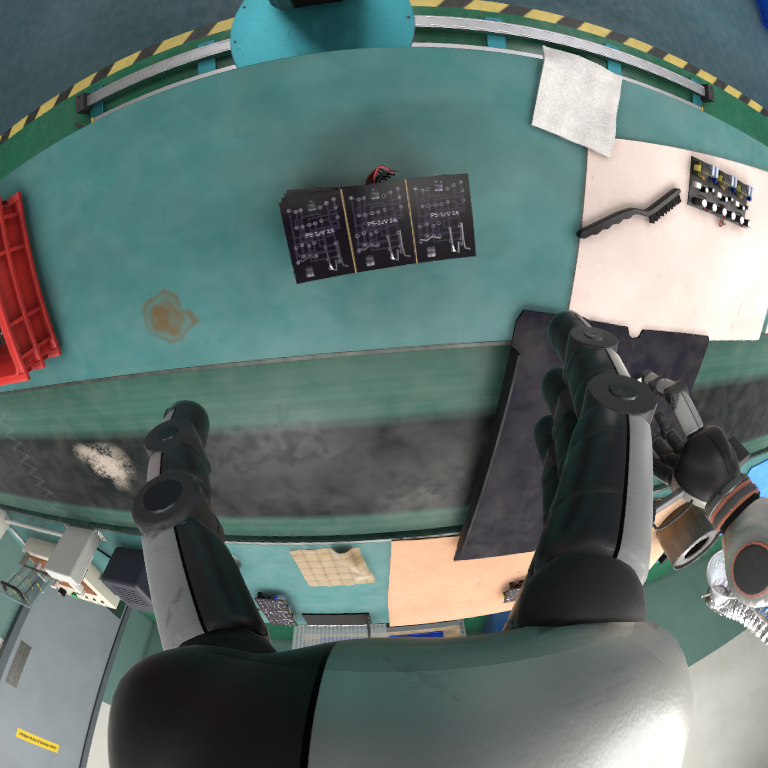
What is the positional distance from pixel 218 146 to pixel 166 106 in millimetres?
85

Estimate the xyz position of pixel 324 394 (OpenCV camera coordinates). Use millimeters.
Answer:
(-74, 13, 453)

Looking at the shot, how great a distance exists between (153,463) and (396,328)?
1.074 ft

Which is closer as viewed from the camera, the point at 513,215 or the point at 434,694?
the point at 434,694

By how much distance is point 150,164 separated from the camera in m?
0.288

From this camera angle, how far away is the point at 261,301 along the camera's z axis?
378mm

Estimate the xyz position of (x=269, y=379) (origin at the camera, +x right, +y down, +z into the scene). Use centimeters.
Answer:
(-14.2, -0.6, 43.9)

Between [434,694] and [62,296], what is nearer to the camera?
[434,694]

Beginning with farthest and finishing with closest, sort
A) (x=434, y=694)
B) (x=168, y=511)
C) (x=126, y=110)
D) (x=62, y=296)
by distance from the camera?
1. (x=62, y=296)
2. (x=126, y=110)
3. (x=168, y=511)
4. (x=434, y=694)

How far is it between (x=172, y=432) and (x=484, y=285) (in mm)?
348

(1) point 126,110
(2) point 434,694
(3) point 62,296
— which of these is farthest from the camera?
(3) point 62,296

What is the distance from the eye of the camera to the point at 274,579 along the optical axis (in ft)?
2.141

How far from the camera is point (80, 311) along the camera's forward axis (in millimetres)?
361

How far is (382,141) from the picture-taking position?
301 mm

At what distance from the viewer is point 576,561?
0.129 feet

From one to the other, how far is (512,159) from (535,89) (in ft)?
0.290

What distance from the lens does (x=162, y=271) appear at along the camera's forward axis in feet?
1.149

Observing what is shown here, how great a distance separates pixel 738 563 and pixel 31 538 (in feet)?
4.608

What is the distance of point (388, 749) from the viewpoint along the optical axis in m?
0.019

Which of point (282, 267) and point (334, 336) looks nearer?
point (282, 267)

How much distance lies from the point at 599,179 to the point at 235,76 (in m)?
0.399

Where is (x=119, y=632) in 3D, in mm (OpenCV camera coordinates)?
(-2159, 2028, 1948)

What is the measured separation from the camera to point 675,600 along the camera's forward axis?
7.342 ft
